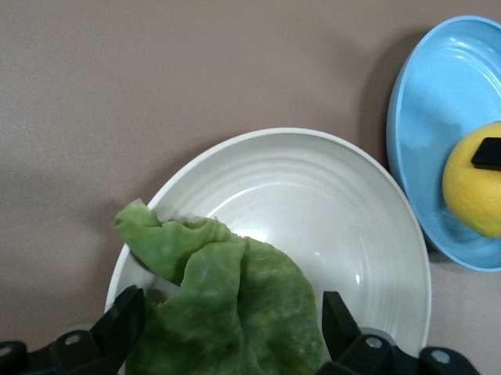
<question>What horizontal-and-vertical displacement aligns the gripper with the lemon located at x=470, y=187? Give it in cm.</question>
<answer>right: 15.3 cm, up: 6.1 cm</answer>
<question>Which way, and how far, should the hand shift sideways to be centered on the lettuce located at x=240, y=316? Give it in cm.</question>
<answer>right: 0.4 cm</answer>
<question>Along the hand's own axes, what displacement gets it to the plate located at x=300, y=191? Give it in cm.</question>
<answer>right: 3.9 cm, up: 6.0 cm, forward: 2.8 cm</answer>
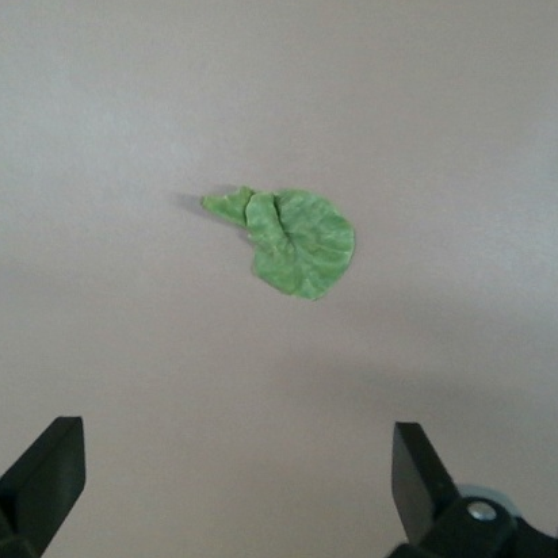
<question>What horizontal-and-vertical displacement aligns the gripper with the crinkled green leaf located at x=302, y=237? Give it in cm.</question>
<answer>right: 3.8 cm, up: 4.4 cm</answer>
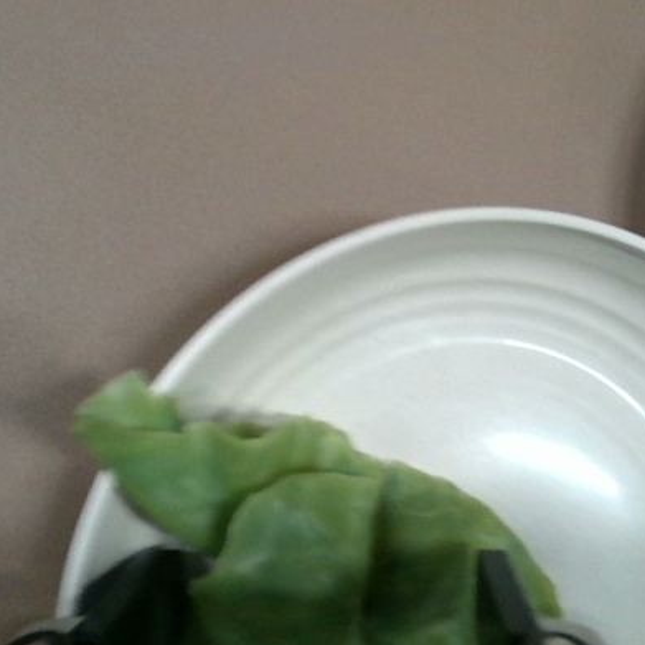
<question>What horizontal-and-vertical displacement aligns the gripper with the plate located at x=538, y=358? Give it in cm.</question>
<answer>right: 5.8 cm, up: 5.8 cm</answer>
